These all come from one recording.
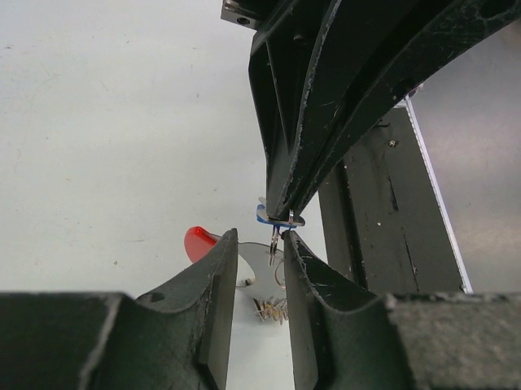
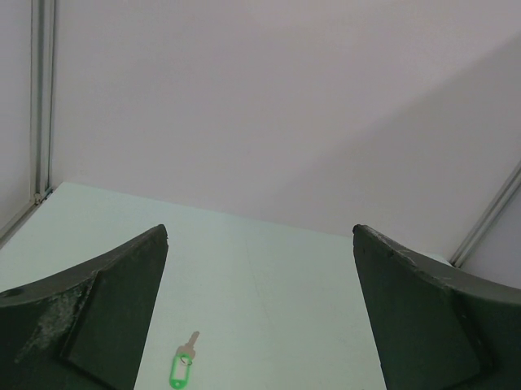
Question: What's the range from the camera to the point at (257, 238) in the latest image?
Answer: 0.761 metres.

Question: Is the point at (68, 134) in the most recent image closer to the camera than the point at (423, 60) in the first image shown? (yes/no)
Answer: No.

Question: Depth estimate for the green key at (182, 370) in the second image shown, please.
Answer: 0.416 metres.

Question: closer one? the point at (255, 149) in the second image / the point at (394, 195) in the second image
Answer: The point at (255, 149) in the second image.

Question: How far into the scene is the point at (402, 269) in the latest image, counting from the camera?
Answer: 0.100 metres.

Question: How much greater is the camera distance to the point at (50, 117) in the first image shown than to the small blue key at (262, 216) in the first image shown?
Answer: 0.280 metres.

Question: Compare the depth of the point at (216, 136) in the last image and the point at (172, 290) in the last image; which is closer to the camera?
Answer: The point at (172, 290) in the last image.

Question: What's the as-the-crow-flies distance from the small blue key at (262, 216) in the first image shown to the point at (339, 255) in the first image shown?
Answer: 0.247 metres.

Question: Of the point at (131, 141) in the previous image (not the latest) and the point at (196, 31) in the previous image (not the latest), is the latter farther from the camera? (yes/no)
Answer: Yes.

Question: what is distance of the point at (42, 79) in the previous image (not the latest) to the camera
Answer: 0.485 metres.

